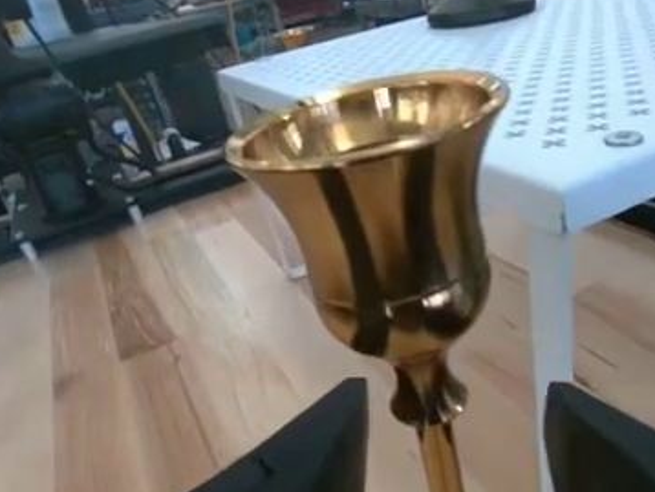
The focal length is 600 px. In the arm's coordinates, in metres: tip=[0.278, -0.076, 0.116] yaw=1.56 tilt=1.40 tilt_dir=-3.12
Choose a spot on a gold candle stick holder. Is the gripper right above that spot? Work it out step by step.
Gold candle stick holder: at (375, 227)
Going straight down, the gripper lands at: (458, 406)
Gap right in the image ≈ -0.005 m
Gap up in the image ≈ -0.023 m (as if seen from straight overhead; perspective puts the point's pixel above the landing spot)
Image right, in the arm's axes = (cos(yaw), sin(yaw)) = (cos(1.56), sin(1.56)) = (0.011, 1.000)
Image up, in the arm's axes = (-sin(yaw), cos(yaw)) = (-1.000, 0.011)
Move = gap right × image right + gap up × image up = -0.005 × (0.011, 1.000) + (-0.023) × (-1.000, 0.011) = (0.023, -0.005) m
New position = tip + move = (0.278, -0.076) + (0.023, -0.005) = (0.301, -0.081) m
Distance to move = √(0.023² + (-0.005)²) = 0.024 m
Lined up (within 0.02 m)? 0.024 ≥ 0.02, so no
